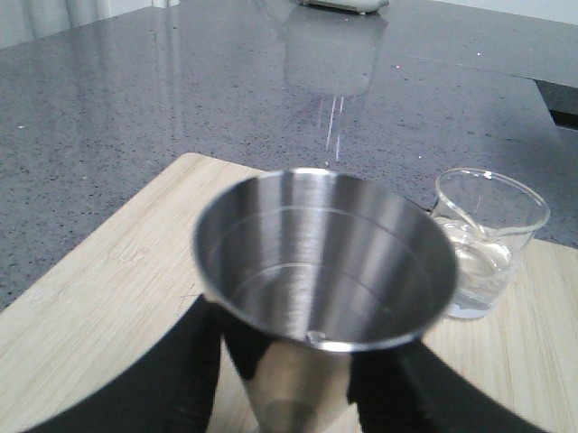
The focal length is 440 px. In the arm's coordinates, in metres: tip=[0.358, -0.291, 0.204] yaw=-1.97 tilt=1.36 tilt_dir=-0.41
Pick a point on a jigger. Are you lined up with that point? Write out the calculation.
Jigger: pixel (330, 272)
Going straight down, the gripper lands at: (287, 324)
Error right in the picture ≈ 0.008 m
Error up in the picture ≈ 0.000 m
Picture right, in the arm's axes = (cos(yaw), sin(yaw)) = (cos(-1.97), sin(-1.97)) = (-0.389, -0.921)
Picture up, in the arm's axes = (-sin(yaw), cos(yaw)) = (0.921, -0.389)
Move = error right * picture right + error up * picture up = 0.008 * (-0.389, -0.921) + 0.000 * (0.921, -0.389) = (-0.003, -0.007) m
Goal = tip + move = (0.358, -0.291) + (-0.003, -0.007) = (0.355, -0.298) m
Distance to move = sqrt((-0.003)^2 + (-0.007)^2) = 0.008 m
Lined up (within 0.02 m)? 0.008 < 0.02, so yes
